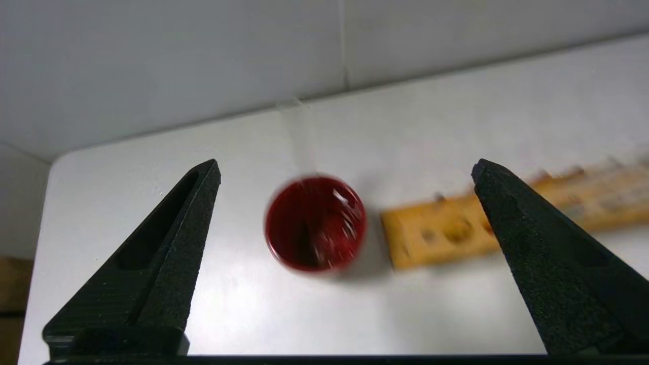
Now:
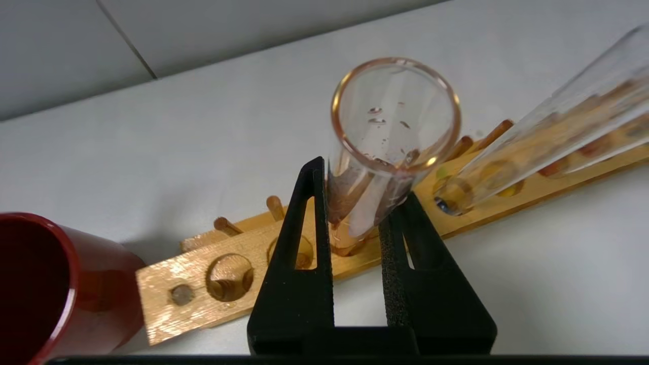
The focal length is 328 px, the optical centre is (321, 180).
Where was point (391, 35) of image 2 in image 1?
[532, 71]
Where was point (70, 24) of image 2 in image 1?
[315, 55]
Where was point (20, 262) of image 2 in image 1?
[295, 208]
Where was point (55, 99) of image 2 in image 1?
[276, 102]
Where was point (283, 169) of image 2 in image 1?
[444, 168]
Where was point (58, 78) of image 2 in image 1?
[286, 88]
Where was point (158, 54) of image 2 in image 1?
[355, 75]
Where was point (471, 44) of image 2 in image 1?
[603, 83]
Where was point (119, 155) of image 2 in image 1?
[323, 146]
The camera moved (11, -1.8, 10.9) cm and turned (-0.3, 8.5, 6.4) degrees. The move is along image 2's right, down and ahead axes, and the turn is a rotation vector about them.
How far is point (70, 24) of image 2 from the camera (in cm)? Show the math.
Same point in image 1: (315, 55)
Lens distortion: small
Corrected for the turn = (315, 55) rotated by (0.3, -8.5, -6.4) degrees = (251, 55)
Shift in x = 251 − 70 = 181 px
Pixels from centre = 251 − 321 = -70 px
Depth = (focal length × move right − pixels from centre × move ahead) / shift = (328 × 11 − (-70) × 10.9) / 181 = (3608 − (-763)) / 181 = 4371 / 181 = 24.1 cm
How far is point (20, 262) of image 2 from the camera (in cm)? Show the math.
Same point in image 1: (295, 208)
Lens distortion: small
Corrected for the turn = (295, 208) rotated by (0.3, -8.5, -6.4) degrees = (249, 212)
Shift in x = 249 − 20 = 229 px
Pixels from centre = 249 − 321 = -72 px
Depth = (focal length × move right − pixels from centre × move ahead) / shift = (328 × 11 − (-72) × 10.9) / 229 = (3608 − (-784.8)) / 229 = 4392.8 / 229 = 19.2 cm
